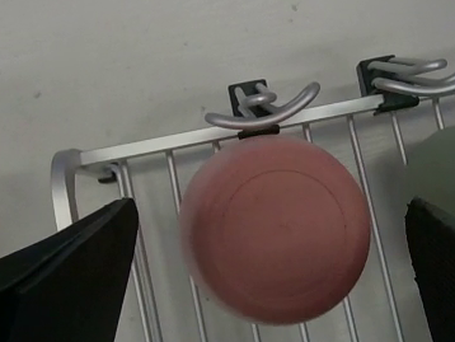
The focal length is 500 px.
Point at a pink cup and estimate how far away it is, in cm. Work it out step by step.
Pixel: (276, 233)
Edges: (212, 292), (341, 163)
Span in pixels = sqrt((341 - 212)^2 + (292 - 163)^2) = 182 px
Real span ≈ 5.5 cm
Distance = focal length * real span / span in pixels = 500 * 5.5 / 182 = 15.1 cm
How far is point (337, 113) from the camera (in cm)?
23.7
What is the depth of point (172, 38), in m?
0.308
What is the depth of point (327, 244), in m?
0.147
